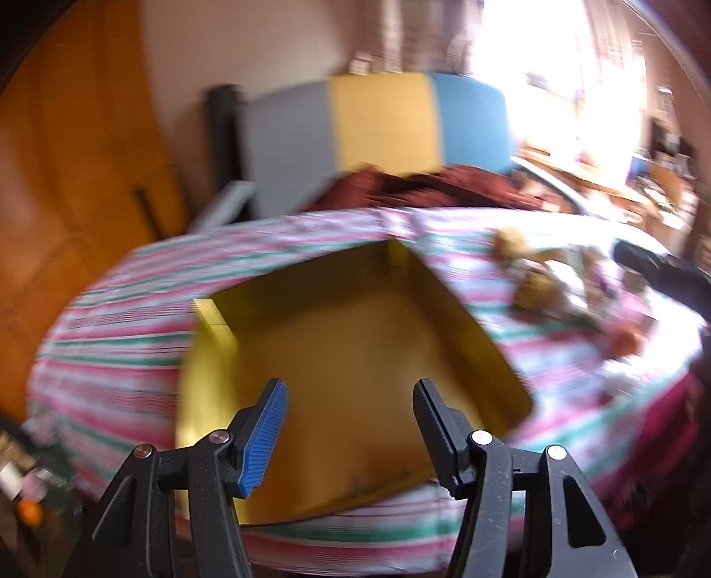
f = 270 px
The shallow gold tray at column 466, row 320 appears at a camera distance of 0.24 metres.
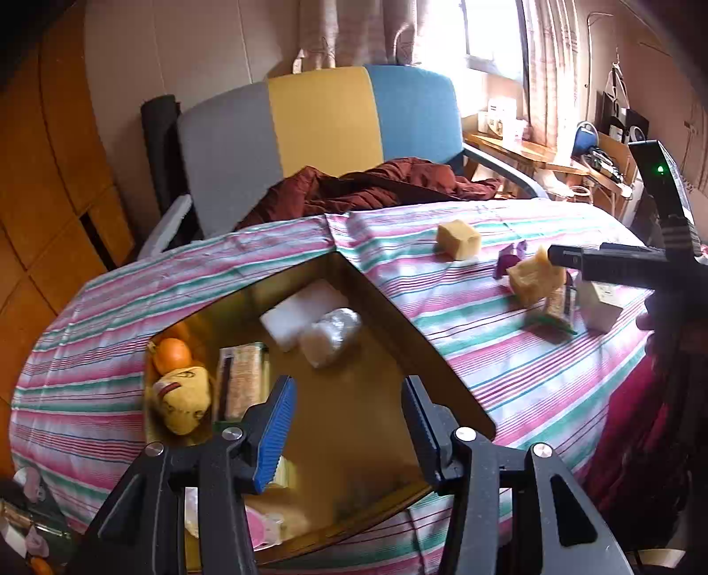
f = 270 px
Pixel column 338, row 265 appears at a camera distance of 0.34 metres.
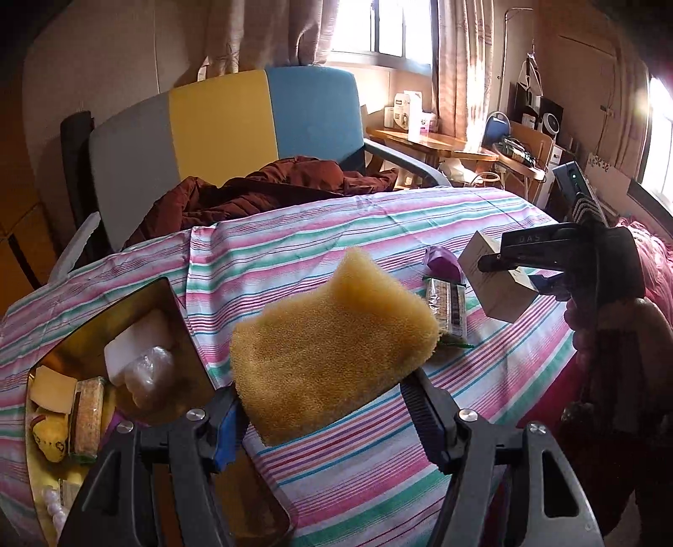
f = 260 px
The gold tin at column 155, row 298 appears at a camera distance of 0.25 metres.
